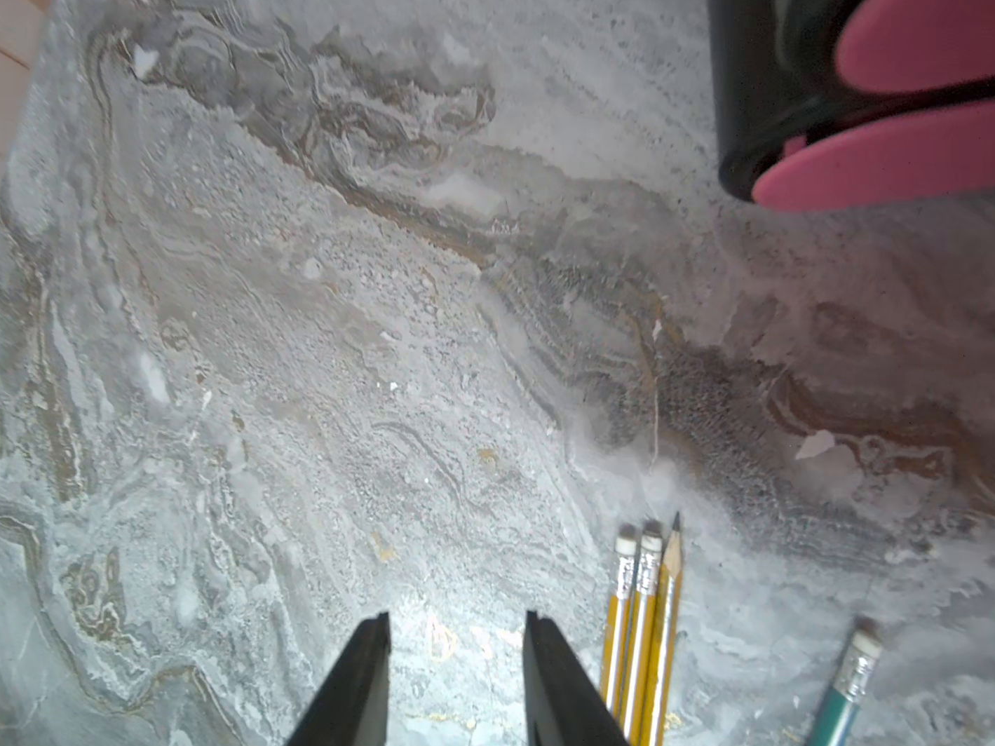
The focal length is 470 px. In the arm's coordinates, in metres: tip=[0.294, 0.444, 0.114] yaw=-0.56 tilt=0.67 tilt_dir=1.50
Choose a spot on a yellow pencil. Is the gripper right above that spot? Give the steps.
Yellow pencil: pixel (672, 566)
Spot straight below the gripper: (547, 542)
Error right in the picture ≈ 0.045 m
Error up in the picture ≈ -0.004 m
Picture right, in the arm's axes = (cos(yaw), sin(yaw)) = (cos(-0.56), sin(-0.56)) = (0.847, -0.531)
Picture up, in the arm's axes = (-sin(yaw), cos(yaw)) = (0.531, 0.847)
Move = error right * picture right + error up * picture up = 0.045 * (0.847, -0.531) + (-0.004) * (0.531, 0.847) = (0.036, -0.027) m
Goal = tip + move = (0.294, 0.444) + (0.036, -0.027) = (0.330, 0.417) m
Length of the move = sqrt(0.036^2 + (-0.027)^2) = 0.045 m
Lined up (within 0.02 m)? 0.045 >= 0.02, so no
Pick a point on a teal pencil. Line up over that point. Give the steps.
Teal pencil: pixel (840, 706)
Spot straight below the gripper: (547, 542)
Error right in the picture ≈ 0.094 m
Error up in the picture ≈ -0.040 m
Picture right, in the arm's axes = (cos(yaw), sin(yaw)) = (cos(-0.56), sin(-0.56)) = (0.847, -0.531)
Picture up, in the arm's axes = (-sin(yaw), cos(yaw)) = (0.531, 0.847)
Move = error right * picture right + error up * picture up = 0.094 * (0.847, -0.531) + (-0.040) * (0.531, 0.847) = (0.058, -0.084) m
Goal = tip + move = (0.294, 0.444) + (0.058, -0.084) = (0.352, 0.360) m
Length of the move = sqrt(0.058^2 + (-0.084)^2) = 0.102 m
Lined up before moving (within 0.02 m)? 0.102 >= 0.02, so no
